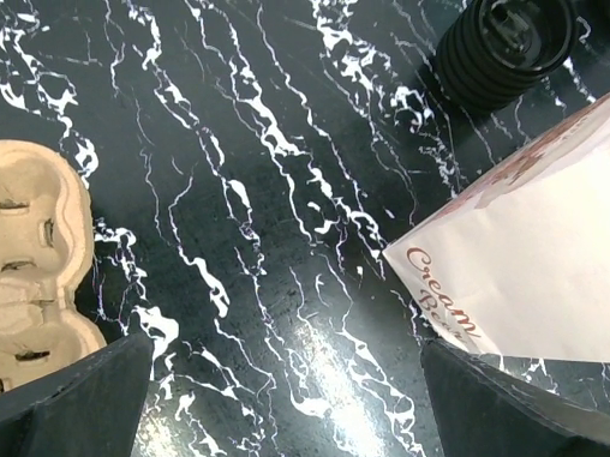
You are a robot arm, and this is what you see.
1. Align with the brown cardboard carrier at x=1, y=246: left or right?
I'm going with left.
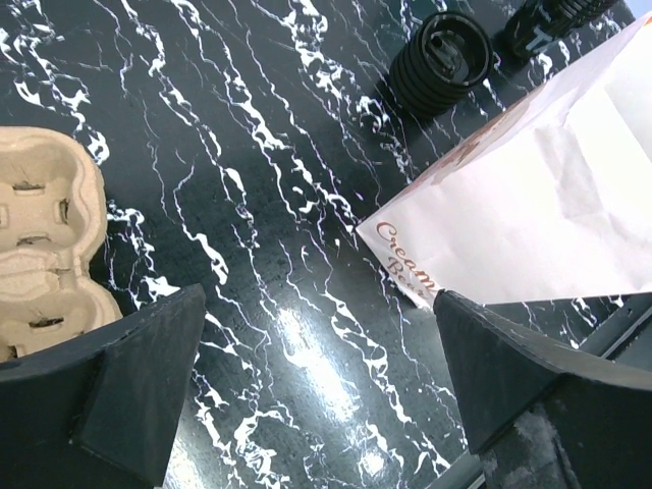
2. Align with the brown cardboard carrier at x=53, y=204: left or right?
I'm going with left.
